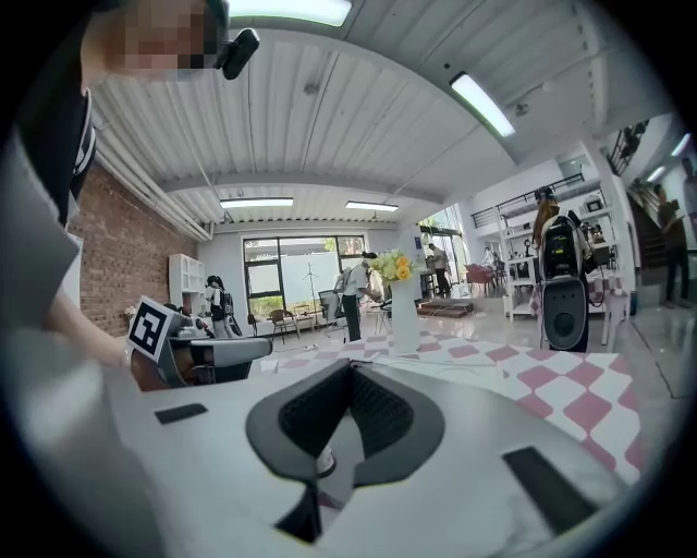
**Question:** Are the camera and the vase separated by more than 0.3 meters?
**Answer:** yes

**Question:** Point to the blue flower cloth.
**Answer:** blue flower cloth not visible

**Question:** Which one is more distant from the lens: pixel x=403, y=274 or pixel x=196, y=286?
**Answer:** pixel x=196, y=286

